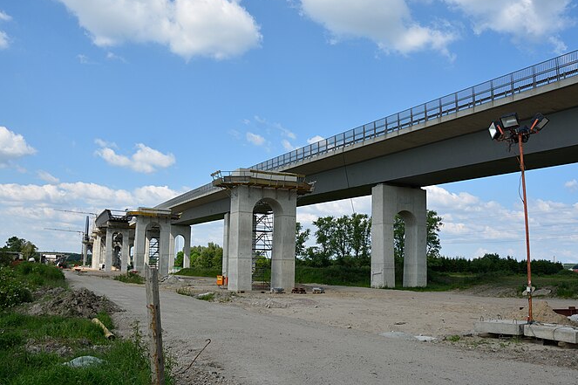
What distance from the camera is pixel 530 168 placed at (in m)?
31.3

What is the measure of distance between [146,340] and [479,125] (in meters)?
23.8

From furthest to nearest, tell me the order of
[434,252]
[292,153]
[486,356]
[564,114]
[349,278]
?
[434,252], [349,278], [292,153], [564,114], [486,356]

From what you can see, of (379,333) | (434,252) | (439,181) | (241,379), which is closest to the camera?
(241,379)

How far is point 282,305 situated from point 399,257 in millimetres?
37712

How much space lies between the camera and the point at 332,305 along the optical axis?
2431cm

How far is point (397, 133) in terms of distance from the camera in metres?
32.6

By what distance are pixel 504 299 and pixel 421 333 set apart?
54.0 feet

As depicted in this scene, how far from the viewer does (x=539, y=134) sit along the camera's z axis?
2630 centimetres

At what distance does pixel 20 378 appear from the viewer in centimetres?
695

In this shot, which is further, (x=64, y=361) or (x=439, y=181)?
(x=439, y=181)

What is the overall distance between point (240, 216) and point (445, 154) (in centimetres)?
1426

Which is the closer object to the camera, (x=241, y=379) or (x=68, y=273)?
(x=241, y=379)

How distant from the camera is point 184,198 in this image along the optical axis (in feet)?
224

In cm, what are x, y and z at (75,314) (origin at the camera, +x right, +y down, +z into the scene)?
(-723, 413, 1684)

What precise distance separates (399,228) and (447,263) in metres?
7.54

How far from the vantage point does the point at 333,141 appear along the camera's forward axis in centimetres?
3897

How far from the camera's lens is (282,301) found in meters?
26.2

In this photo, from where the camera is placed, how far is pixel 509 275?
4202 centimetres

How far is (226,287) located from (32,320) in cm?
2511

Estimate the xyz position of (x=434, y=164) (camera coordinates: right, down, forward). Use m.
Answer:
(9.73, -1.86, 33.22)

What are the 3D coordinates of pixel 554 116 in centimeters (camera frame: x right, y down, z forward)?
(1383, -395, 2593)

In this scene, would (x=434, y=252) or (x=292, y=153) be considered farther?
(x=434, y=252)
